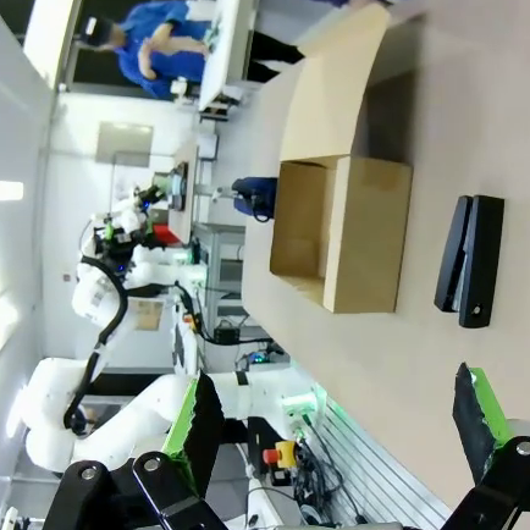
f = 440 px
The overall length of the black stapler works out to 117 millimeters.
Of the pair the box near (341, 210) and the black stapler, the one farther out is the box.
